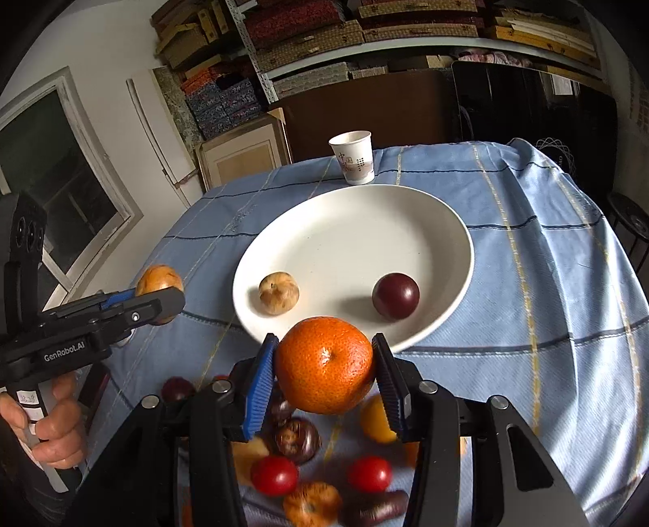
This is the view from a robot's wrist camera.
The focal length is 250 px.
If a second camera were placed far out along the first camera's view direction, facing back at it, which object would it see as more distant, the tan fruit at pixel [278, 290] or the paper cup? the tan fruit
With only the camera's flash lighting them and equally reflective surfaces, which should I tell someone will look brighter, the paper cup or the orange-brown fruit at pixel [323, 357]? the orange-brown fruit
Scrolling through this picture from its lower end, which of the paper cup or the tan fruit at pixel [278, 290] do you come across first? the tan fruit
